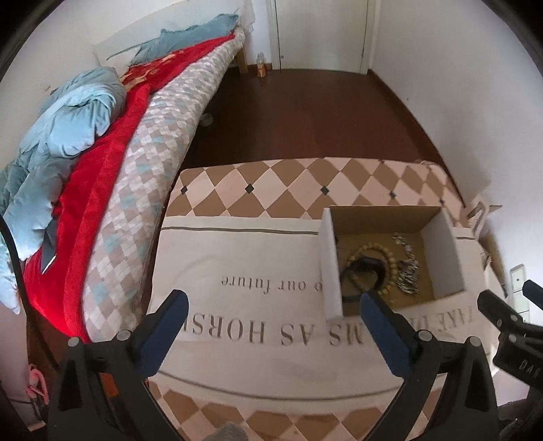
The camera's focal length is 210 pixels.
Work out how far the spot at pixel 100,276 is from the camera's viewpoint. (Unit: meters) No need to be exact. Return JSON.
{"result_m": 0.25}
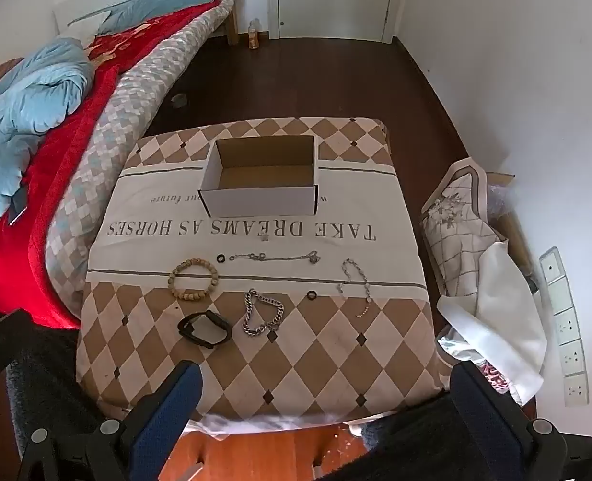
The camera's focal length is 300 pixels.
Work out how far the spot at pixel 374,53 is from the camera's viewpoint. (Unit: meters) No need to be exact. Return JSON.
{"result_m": 1.78}
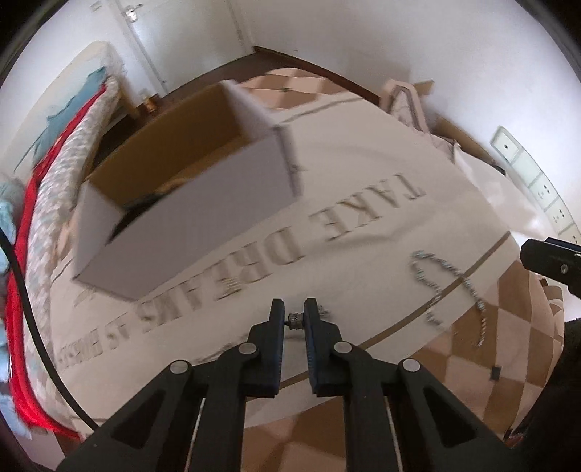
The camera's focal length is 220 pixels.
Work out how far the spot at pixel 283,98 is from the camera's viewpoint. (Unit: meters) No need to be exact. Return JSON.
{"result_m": 0.24}
